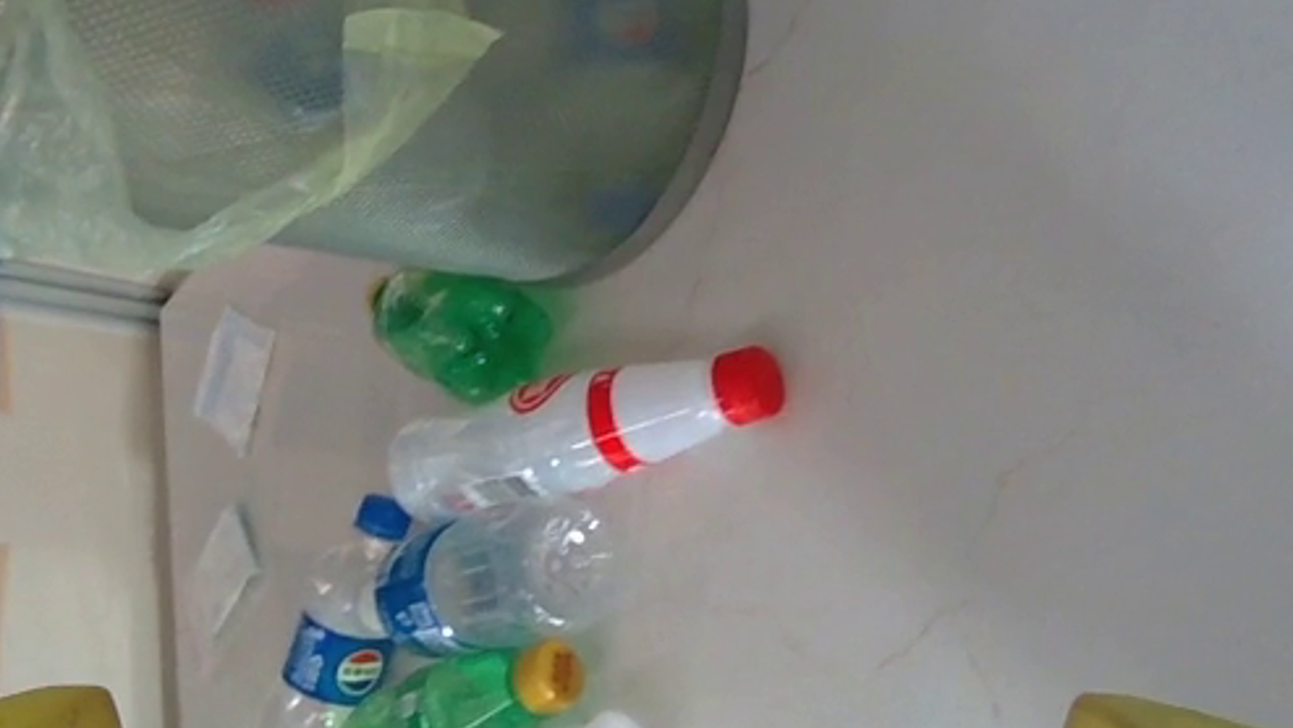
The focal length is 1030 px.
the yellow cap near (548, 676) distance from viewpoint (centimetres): 44.5
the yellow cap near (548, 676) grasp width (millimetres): 31
